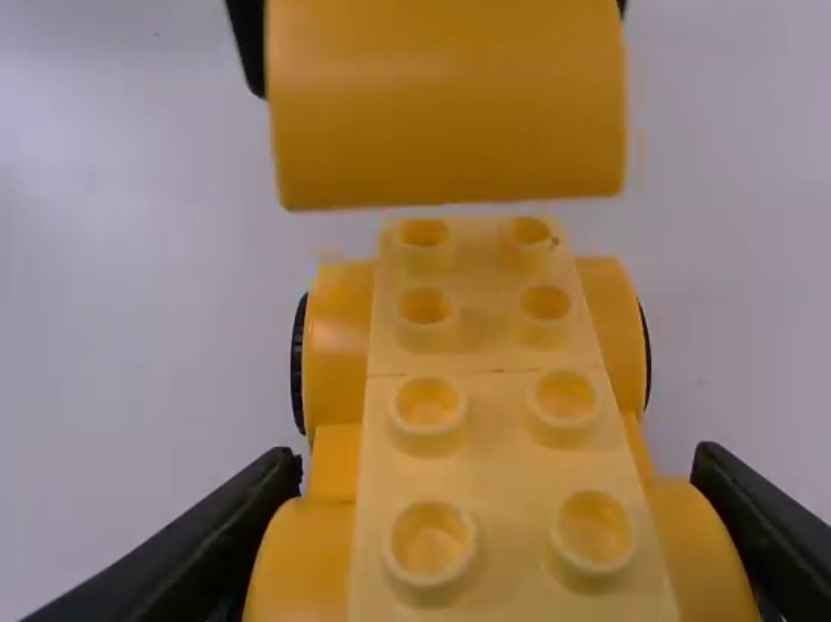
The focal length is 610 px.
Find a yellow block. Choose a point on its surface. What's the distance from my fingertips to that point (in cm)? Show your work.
Where the fingertips would meet: at (497, 481), depth ≈ 9.5 cm
Yellow block: at (458, 77), depth ≈ 5.5 cm
Ahead = object depth - fingertip depth = 5.5 - 9.5 = -4.0 cm
Right of the fingertips ≈ -0.4 cm
Down from the fingertips ≈ -5.1 cm
Straight-line distance = √(ahead² + right² + down²) = √((-4.0)² + (-0.4)² + (-5.1)²) = 6.5 cm
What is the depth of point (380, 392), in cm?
7.6
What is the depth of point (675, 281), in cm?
15.0
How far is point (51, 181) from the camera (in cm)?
17.4
